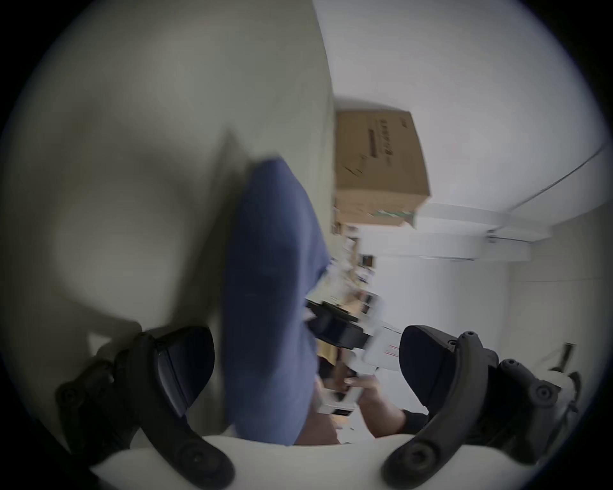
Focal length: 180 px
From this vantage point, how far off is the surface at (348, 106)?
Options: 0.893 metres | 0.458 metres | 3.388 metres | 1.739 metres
0.893 metres
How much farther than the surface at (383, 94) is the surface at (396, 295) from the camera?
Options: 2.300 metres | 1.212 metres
2.300 metres
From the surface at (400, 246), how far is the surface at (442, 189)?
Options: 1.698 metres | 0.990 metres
1.698 metres
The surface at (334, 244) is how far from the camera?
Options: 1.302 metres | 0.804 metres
0.804 metres
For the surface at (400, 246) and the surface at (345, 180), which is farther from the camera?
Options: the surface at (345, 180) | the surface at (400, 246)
the surface at (400, 246)
